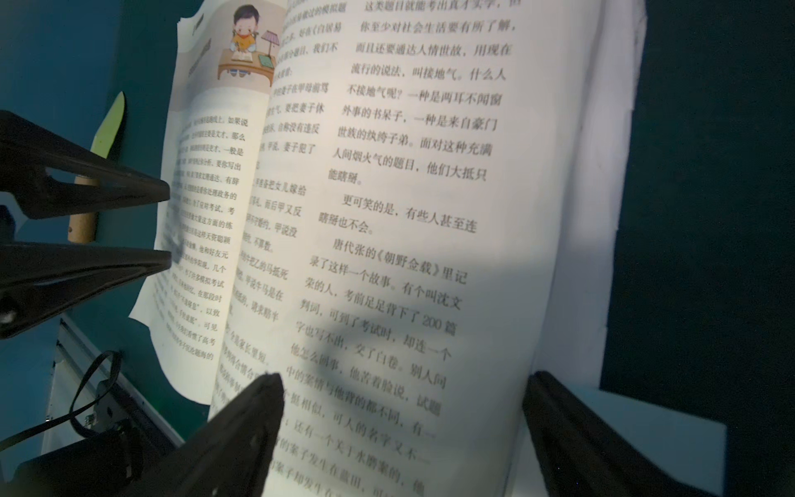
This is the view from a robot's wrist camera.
1. In standard image pixel coordinates, would the check x(the book at (x=360, y=216)) < x(the exposed inner page at (x=227, y=52)) pass?
no
2. When painting this scene from back to front, would the exposed inner page at (x=227, y=52) be painted after the book at (x=360, y=216)?
no
3. Which direction, right or left, would you tug the exposed inner page at (x=227, y=52) to get it nearer the middle of the image?
right
4. Would the book at (x=360, y=216) need a longer hook than the exposed inner page at (x=227, y=52) to pull it in to the camera?
no
